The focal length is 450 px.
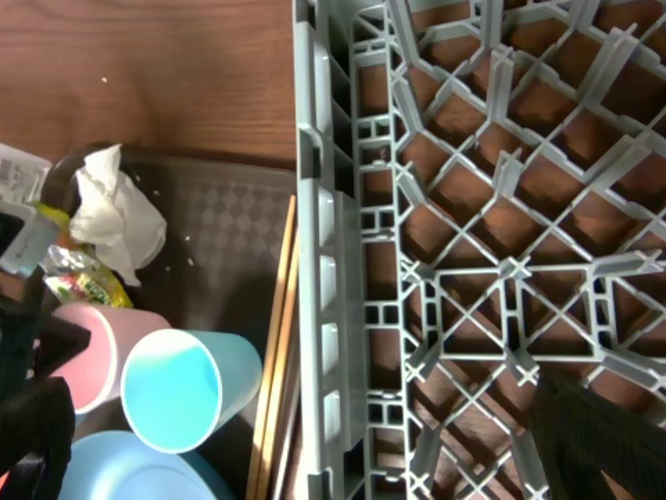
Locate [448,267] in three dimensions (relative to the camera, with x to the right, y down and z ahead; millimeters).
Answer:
(78, 12, 312)

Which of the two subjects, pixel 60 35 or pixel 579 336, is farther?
pixel 60 35

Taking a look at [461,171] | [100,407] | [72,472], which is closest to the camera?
[461,171]

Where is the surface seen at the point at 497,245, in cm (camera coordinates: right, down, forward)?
(10.9, -0.3, 30.8)

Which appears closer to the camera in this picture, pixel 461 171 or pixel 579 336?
pixel 579 336

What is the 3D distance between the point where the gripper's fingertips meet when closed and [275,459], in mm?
277

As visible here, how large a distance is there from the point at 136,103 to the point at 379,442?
14.48 inches

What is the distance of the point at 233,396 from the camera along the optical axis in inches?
11.47

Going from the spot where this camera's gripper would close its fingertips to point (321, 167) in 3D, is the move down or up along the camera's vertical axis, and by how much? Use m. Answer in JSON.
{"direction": "up", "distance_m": 0.083}

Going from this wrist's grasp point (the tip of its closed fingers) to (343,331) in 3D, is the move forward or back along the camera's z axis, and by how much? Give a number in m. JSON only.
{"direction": "forward", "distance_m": 0.187}

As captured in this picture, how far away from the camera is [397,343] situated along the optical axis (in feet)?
1.041

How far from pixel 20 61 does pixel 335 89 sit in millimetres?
402

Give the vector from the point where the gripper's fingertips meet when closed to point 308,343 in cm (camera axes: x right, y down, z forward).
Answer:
(-0.7, 1.6, 14.8)

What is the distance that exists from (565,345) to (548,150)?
0.122m

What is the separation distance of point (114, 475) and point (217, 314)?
0.166m

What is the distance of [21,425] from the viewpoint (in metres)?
0.073

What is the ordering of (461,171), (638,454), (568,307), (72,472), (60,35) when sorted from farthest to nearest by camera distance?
(60,35) → (72,472) → (461,171) → (568,307) → (638,454)

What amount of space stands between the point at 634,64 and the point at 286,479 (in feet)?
1.204

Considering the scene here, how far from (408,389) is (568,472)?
0.751 ft

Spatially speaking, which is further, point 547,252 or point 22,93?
point 22,93

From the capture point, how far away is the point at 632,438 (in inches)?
2.79

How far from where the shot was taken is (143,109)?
416mm

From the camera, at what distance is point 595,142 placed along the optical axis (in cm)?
29.5

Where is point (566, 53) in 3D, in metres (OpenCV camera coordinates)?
(0.152, -0.129, 0.303)

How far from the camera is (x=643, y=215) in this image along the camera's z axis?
27.8cm

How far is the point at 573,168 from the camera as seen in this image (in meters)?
0.290

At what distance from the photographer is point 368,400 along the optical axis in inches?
12.28
